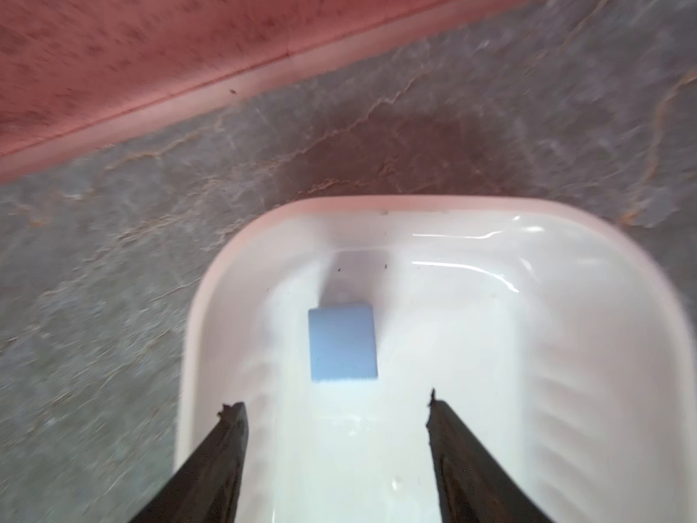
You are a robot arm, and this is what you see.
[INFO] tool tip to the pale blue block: 44 mm
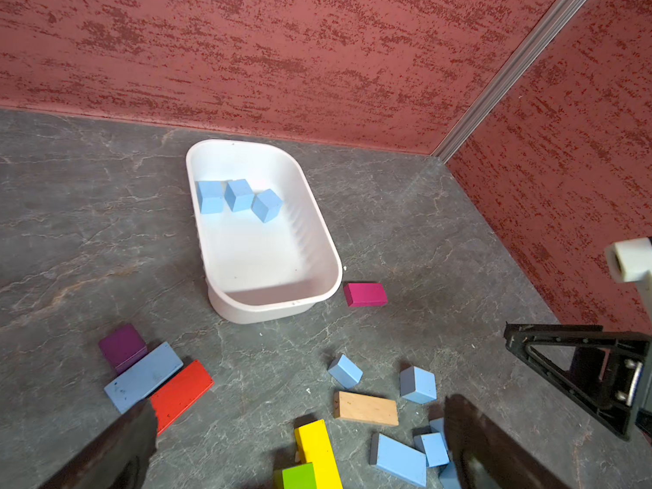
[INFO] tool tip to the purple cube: 235 mm
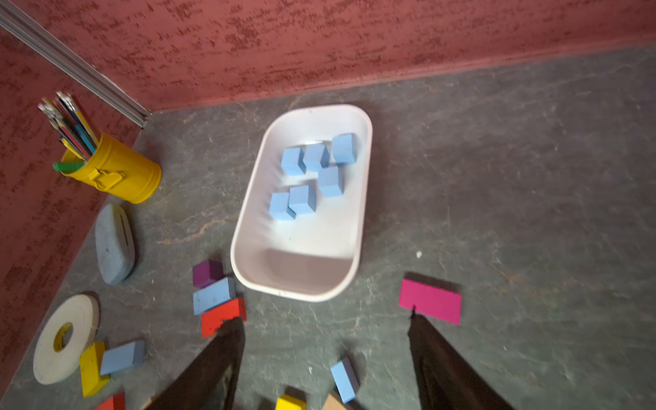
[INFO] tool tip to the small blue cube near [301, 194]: 243 mm
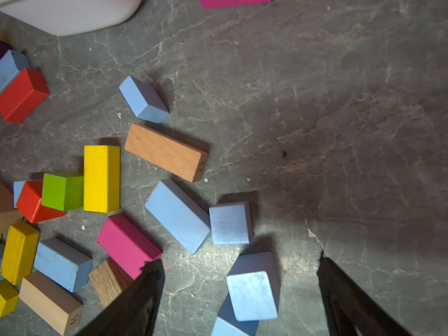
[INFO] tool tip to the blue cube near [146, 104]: 133 mm
